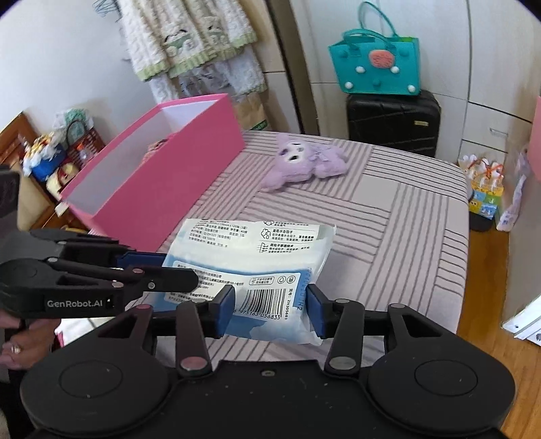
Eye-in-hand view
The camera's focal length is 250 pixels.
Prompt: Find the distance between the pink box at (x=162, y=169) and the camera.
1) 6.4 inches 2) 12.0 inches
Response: 2)

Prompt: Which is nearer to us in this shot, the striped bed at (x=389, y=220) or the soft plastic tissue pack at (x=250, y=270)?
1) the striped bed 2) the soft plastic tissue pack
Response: 2)

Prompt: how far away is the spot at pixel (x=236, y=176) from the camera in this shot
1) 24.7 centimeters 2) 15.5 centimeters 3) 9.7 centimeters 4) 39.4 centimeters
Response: 4)

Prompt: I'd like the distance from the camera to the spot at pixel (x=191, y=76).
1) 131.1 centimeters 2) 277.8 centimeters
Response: 1)

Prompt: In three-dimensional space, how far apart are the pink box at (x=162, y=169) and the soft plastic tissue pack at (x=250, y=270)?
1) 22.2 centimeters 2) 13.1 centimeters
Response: 1)

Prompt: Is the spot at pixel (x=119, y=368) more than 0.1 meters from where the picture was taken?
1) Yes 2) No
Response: 2)

